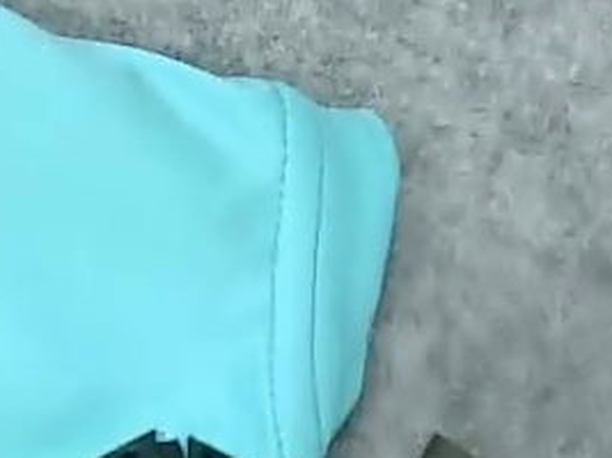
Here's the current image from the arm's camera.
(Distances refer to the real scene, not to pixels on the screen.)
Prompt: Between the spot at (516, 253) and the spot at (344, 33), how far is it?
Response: approximately 0.057 metres

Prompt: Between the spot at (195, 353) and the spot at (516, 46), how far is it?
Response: approximately 0.089 metres

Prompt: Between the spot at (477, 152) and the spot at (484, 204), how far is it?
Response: approximately 0.011 metres

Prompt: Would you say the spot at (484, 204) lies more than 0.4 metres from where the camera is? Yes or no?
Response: no

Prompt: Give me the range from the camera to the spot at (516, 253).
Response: approximately 0.217 metres

